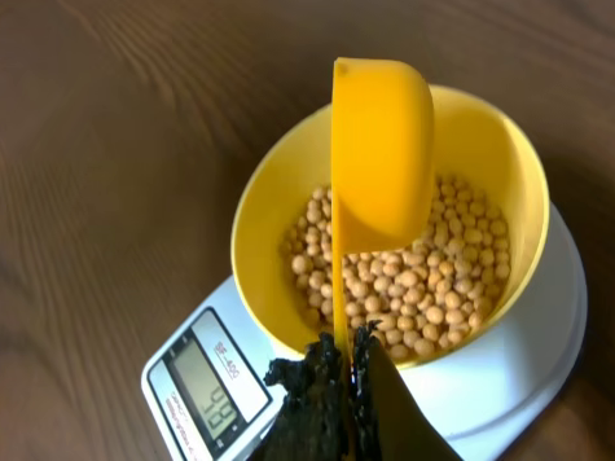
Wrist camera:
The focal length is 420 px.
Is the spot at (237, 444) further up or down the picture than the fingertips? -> In the picture, the spot at (237, 444) appears further down.
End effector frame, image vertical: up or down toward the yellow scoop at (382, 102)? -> Direction: up.
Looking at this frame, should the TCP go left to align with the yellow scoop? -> no
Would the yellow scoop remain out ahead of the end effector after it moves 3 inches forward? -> no
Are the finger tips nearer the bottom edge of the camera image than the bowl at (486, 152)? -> Yes.
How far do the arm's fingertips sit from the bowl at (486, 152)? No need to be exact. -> About 4 inches.
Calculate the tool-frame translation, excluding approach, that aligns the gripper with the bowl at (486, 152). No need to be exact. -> Shift 2 inches to the right and 1 inch up.
